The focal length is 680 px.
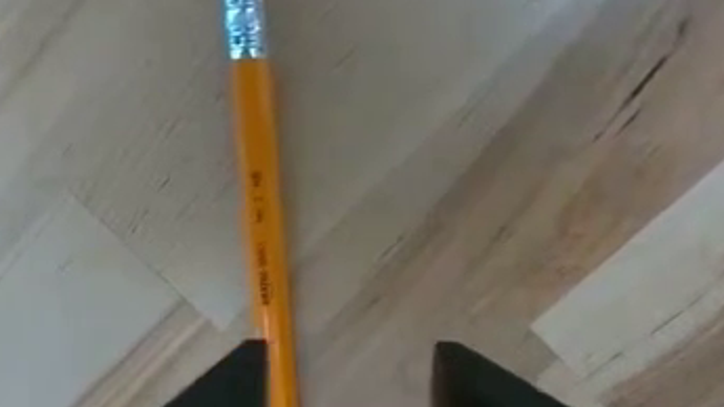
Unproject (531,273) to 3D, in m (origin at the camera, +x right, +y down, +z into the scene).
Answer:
(0.037, 0.016, 0.151)

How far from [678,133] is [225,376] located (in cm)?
10.8

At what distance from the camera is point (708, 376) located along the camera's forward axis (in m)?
0.159

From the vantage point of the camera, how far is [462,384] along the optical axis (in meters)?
0.088

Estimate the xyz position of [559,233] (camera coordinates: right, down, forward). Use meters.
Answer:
(0.042, 0.007, 0.150)

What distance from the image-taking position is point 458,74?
0.468 ft

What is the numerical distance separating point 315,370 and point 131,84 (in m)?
0.073

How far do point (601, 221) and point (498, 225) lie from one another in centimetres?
2.2

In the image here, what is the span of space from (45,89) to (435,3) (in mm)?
80

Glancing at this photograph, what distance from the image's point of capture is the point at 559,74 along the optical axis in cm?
14.4

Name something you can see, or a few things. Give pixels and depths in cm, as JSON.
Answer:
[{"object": "pencil", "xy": [259, 231], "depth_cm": 13.6}]

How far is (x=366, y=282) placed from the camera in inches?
5.84

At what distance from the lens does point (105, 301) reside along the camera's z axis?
0.142 m

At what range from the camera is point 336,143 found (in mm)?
142

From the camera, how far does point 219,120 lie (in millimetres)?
138
